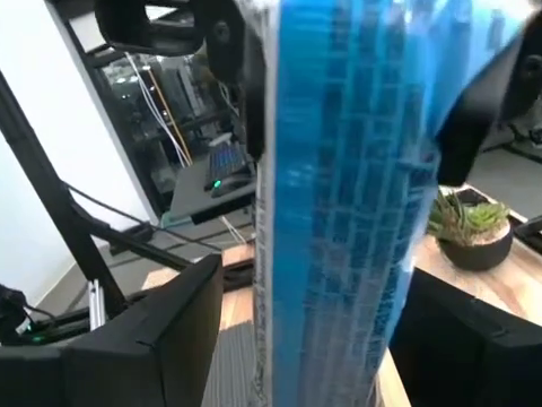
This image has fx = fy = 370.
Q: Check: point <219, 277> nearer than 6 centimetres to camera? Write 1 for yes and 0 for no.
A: 0
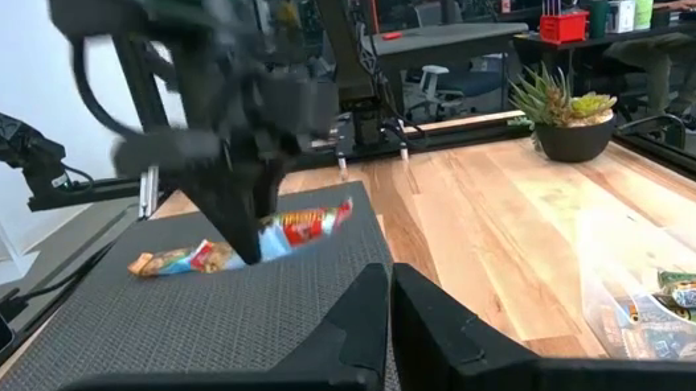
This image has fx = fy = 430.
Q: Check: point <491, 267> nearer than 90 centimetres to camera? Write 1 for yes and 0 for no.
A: 1
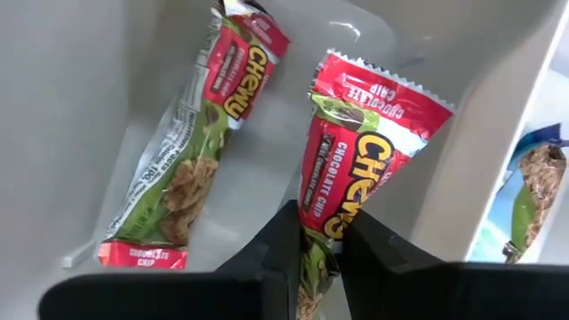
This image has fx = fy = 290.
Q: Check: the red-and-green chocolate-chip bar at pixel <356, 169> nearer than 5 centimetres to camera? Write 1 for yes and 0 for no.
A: 0
